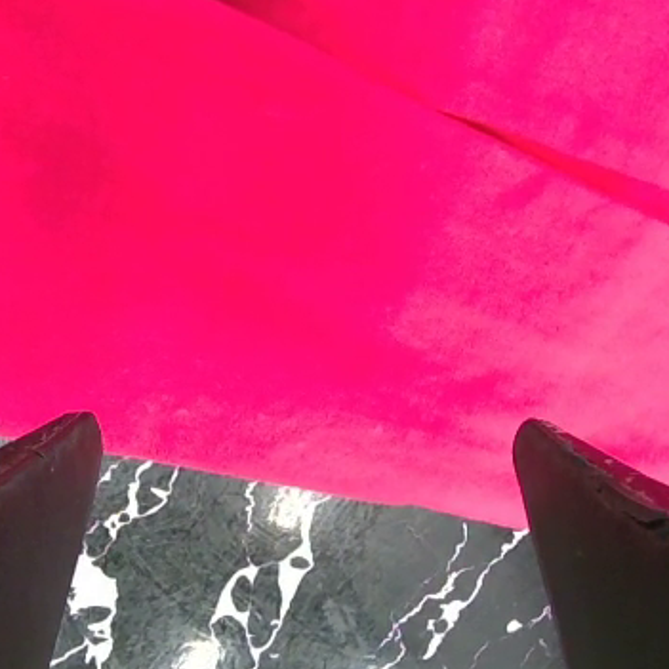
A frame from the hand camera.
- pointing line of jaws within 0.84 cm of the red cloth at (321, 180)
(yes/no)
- no
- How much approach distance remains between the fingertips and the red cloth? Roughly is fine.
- 6 cm
